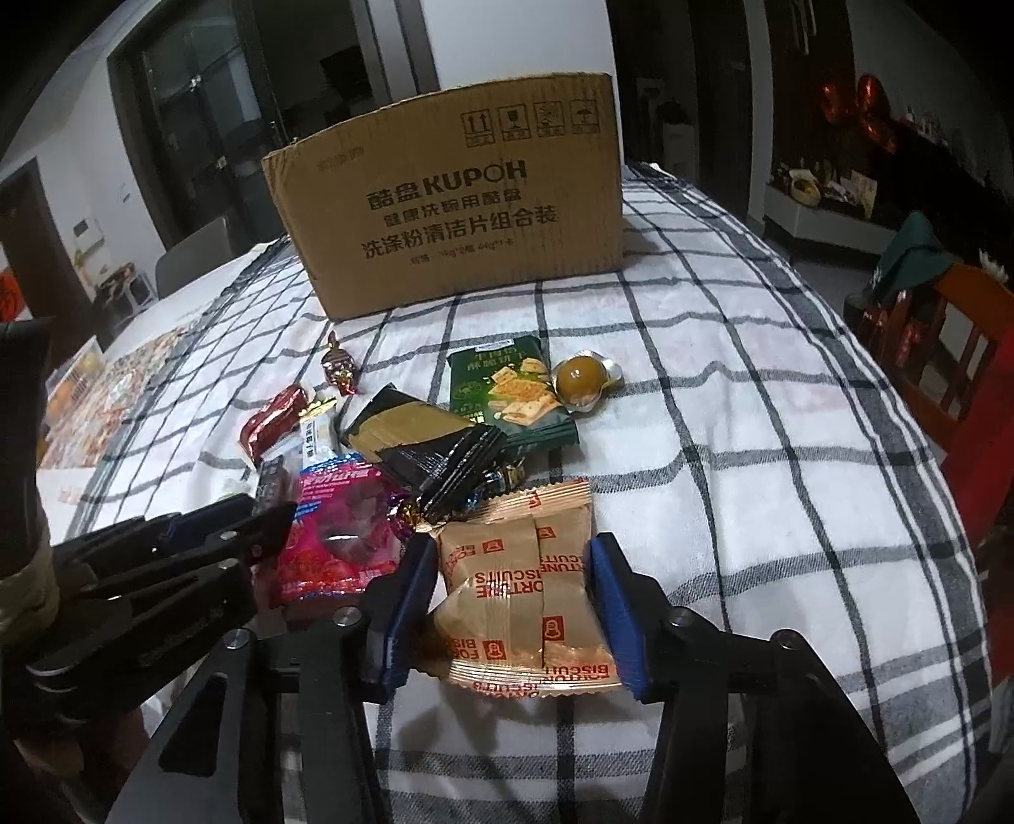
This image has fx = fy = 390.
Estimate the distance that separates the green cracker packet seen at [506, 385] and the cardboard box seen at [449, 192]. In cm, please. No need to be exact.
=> Approximately 14 cm.
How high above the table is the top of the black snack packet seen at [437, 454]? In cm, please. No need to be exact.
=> Approximately 3 cm.
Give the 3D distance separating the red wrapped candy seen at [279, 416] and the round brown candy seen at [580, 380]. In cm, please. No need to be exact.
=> Approximately 17 cm.
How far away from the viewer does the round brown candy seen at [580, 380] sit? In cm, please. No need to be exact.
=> Approximately 18 cm.
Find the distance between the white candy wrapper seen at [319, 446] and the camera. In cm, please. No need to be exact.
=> Approximately 18 cm.
